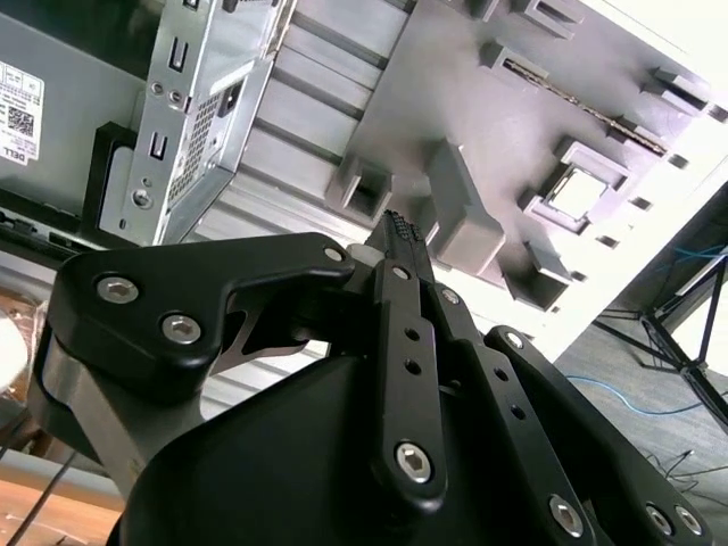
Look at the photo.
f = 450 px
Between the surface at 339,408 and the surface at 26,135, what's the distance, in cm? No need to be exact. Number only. 20
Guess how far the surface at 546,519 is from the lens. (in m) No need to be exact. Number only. 0.06
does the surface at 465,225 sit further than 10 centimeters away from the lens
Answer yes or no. Yes.
